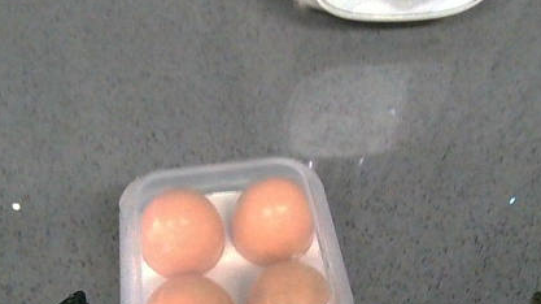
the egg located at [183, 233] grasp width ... 4 cm.
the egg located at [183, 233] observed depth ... 24 cm.
